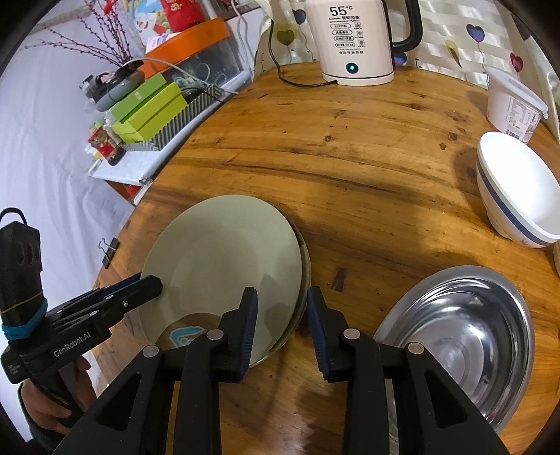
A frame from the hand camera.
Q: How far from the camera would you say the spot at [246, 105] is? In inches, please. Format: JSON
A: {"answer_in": 13.9}
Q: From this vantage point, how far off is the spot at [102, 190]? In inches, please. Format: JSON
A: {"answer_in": 30.5}
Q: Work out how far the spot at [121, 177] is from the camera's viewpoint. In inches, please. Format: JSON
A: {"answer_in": 16.6}
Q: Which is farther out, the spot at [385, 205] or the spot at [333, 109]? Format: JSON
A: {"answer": "spot at [333, 109]"}
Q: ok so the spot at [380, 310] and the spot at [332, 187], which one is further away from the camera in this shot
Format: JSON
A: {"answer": "spot at [332, 187]"}
